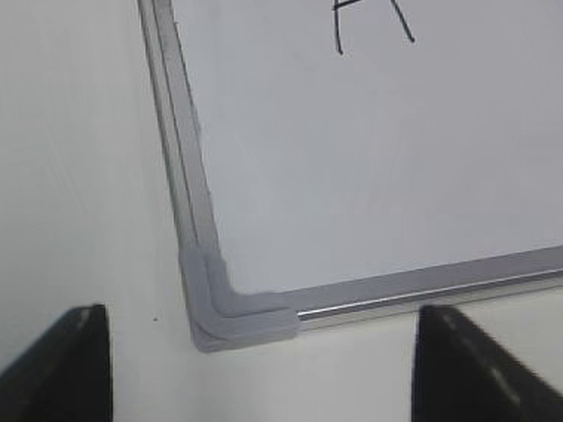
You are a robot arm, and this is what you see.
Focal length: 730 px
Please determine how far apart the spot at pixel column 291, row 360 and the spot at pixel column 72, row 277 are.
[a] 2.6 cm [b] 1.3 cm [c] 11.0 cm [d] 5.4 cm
[c]
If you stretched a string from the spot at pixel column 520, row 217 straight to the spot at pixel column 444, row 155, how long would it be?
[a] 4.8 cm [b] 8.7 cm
[a]
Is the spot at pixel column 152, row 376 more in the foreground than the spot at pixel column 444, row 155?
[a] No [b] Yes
[b]
